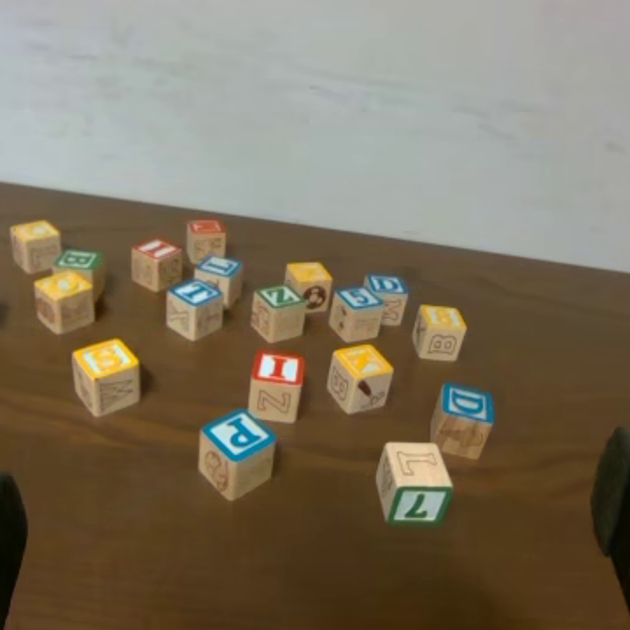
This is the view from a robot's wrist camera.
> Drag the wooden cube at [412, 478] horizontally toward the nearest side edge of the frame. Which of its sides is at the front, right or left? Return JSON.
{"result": "right"}
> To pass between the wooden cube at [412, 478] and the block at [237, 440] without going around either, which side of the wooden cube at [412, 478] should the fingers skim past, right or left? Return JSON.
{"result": "left"}
